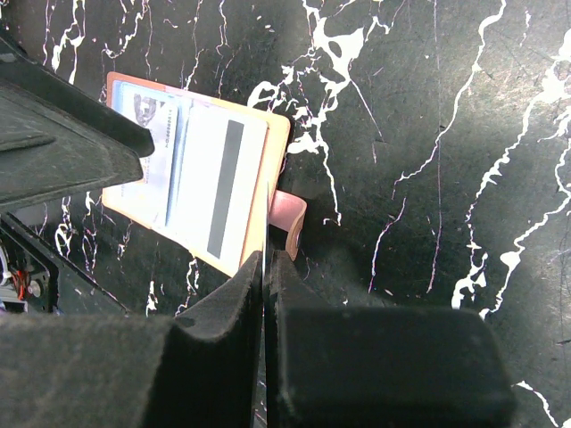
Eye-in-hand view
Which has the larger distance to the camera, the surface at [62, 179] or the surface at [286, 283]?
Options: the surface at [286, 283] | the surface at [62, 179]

the surface at [62, 179]

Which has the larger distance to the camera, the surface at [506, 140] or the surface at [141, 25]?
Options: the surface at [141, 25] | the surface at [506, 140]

the surface at [141, 25]

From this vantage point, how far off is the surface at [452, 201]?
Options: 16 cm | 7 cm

16 cm

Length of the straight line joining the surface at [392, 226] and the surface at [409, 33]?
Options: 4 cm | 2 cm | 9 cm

9 cm

